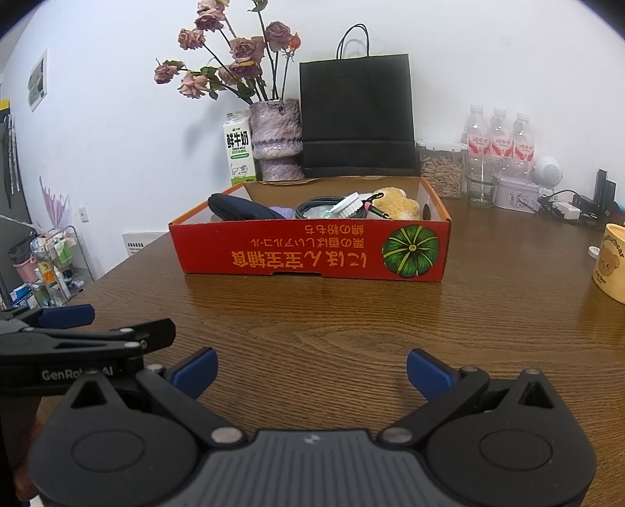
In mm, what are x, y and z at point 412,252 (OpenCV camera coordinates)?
(99, -29, 280)

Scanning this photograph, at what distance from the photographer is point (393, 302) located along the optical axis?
0.894 ft

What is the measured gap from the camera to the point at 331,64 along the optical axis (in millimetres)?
508

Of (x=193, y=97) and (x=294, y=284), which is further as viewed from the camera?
(x=193, y=97)

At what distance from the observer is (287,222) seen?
29.0cm

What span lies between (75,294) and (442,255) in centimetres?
192.2

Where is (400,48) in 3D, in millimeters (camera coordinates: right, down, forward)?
(210, -568, 512)

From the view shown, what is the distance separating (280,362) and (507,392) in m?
0.172

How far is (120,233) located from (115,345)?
139.3 cm

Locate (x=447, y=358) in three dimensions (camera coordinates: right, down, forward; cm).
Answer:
(10.3, 5.9, 20.3)

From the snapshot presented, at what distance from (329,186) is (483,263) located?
28.5 cm

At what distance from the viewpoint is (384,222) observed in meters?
0.269

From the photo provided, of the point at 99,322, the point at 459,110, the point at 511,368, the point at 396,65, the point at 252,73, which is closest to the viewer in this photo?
the point at 511,368

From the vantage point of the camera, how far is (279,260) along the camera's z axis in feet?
1.047

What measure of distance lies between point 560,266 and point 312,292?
0.348m

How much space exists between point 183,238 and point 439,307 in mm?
300

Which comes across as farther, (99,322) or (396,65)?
(396,65)

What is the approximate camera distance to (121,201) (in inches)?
41.92

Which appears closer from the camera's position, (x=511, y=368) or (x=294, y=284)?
(x=511, y=368)

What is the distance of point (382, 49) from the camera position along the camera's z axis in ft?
1.732

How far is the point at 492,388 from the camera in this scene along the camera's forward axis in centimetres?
7.7

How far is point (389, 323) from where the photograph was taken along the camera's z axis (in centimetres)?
24.6

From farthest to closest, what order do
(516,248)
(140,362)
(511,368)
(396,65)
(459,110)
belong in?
(459,110) → (396,65) → (516,248) → (511,368) → (140,362)
